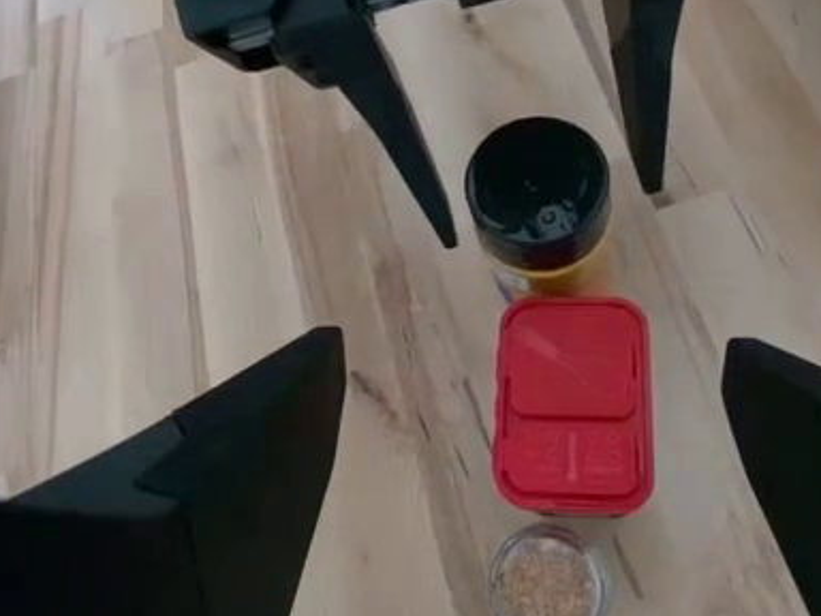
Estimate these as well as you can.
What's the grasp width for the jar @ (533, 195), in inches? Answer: Around 1.6 in, I'd say.
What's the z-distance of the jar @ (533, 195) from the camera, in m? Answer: Around 0.210 m.
